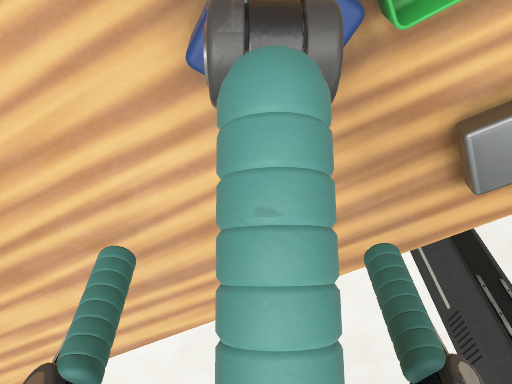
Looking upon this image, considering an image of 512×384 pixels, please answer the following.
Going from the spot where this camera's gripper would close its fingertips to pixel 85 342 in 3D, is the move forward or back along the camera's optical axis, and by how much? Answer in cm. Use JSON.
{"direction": "back", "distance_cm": 1.8}

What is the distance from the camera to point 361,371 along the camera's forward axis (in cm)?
229.3

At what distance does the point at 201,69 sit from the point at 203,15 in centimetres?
3.3

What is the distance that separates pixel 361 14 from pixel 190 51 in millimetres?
111

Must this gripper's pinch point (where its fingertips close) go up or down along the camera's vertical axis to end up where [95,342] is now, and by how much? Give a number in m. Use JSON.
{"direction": "down", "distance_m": 0.043}

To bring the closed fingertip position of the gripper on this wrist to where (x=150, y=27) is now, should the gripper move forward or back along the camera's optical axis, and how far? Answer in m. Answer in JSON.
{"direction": "forward", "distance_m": 0.159}

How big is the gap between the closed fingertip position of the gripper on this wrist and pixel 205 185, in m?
0.260

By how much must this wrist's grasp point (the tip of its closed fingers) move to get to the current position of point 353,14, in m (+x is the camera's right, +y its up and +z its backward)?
(0.062, 0.111, -0.110)

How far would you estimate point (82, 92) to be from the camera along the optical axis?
1.050 ft

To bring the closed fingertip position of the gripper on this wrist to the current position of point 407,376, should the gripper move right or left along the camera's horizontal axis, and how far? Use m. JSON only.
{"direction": "right", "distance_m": 0.046}

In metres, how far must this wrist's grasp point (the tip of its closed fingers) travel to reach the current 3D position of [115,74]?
0.233

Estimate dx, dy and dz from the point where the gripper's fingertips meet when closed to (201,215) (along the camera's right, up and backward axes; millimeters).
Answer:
(-57, -24, -280)

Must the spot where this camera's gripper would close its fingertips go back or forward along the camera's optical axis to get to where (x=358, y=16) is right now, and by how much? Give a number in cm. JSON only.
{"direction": "forward", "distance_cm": 11.1}

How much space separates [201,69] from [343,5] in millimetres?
98

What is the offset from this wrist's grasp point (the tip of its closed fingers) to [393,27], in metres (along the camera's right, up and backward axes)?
(0.106, 0.127, -0.166)

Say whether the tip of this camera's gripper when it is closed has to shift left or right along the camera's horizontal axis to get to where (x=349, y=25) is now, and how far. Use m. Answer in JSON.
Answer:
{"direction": "right", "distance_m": 0.060}

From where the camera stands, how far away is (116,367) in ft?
7.066

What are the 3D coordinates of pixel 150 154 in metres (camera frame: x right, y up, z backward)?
(-0.098, 0.035, -0.361)

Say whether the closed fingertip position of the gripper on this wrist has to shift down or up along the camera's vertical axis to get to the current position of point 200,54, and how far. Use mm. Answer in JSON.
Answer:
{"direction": "up", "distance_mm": 90}

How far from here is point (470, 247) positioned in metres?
0.834
